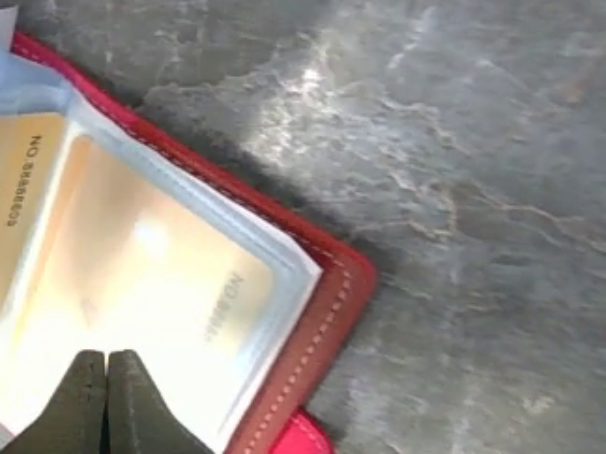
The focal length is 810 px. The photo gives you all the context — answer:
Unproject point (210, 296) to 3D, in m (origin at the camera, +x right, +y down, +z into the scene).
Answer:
(-0.020, 0.014, 0.169)

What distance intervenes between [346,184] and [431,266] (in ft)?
0.071

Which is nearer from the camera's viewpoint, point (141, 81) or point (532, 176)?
point (532, 176)

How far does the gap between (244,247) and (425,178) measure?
3.7cm

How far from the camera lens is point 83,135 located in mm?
171

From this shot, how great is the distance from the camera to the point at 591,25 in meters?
0.137

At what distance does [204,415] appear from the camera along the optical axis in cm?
17.7

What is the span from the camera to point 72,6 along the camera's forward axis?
0.559 ft

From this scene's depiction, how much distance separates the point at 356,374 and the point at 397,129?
0.166 feet

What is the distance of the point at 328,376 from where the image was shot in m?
0.172

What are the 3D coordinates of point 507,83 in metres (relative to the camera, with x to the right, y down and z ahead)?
(0.032, -0.023, 0.144)

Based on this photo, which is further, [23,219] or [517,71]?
[23,219]

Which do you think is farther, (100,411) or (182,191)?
(182,191)

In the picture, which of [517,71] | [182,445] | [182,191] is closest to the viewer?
[182,445]

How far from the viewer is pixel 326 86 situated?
6.10 inches

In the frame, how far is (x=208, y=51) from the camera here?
0.162 metres

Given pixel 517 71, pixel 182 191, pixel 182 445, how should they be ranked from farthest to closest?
pixel 182 191 > pixel 517 71 > pixel 182 445

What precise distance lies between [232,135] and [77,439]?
0.276 feet

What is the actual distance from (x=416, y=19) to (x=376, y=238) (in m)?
0.040

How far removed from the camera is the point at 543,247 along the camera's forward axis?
149mm

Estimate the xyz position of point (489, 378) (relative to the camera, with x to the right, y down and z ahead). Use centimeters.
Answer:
(3.3, 2.8, 15.9)

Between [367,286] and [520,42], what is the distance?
50 millimetres

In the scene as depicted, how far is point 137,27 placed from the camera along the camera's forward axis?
0.166m
